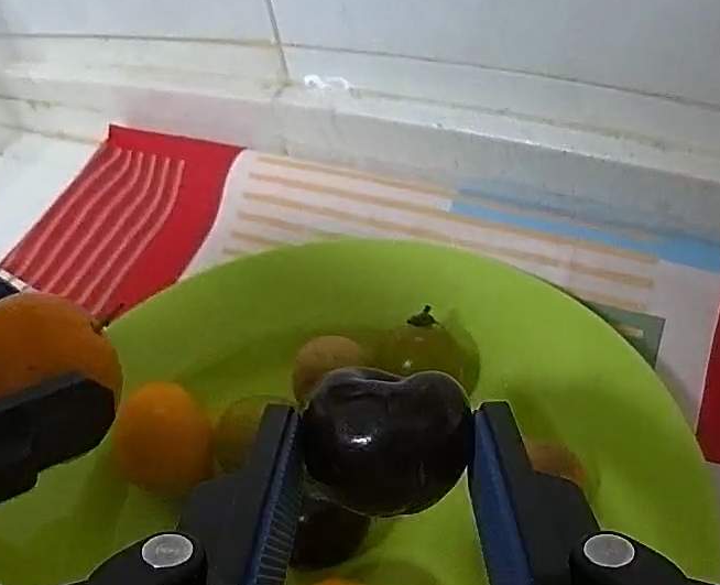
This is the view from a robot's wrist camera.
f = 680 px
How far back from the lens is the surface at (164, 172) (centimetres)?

Approximately 29.7 cm.

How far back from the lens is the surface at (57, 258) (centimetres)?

Approximately 27.9 cm.

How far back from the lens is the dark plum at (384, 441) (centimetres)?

Approximately 10.6 cm.

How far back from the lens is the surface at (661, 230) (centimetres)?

Approximately 22.2 cm.

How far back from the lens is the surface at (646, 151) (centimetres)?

Approximately 21.4 cm.

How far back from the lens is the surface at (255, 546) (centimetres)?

Approximately 8.0 cm.

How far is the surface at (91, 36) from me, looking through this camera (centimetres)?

Roughly 31.4 cm.

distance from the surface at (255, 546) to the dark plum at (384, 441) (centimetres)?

It's about 3.2 cm.

